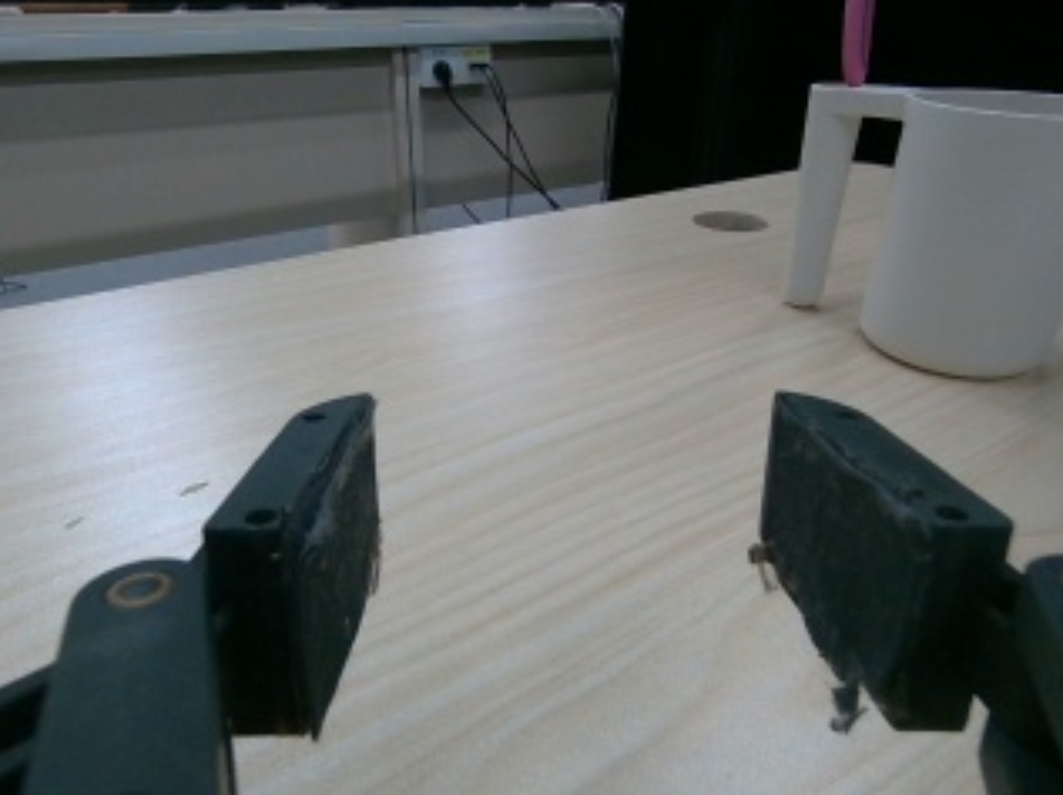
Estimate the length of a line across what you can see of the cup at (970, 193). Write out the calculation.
True size: about 11.8 cm
Opposite edges: (947, 375), (984, 92)
Size in pixels = sqrt((984 - 947)^2 + (375 - 92)^2) = 285 px
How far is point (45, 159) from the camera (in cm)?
122.3
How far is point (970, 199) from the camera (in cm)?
25.1
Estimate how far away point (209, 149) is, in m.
1.35
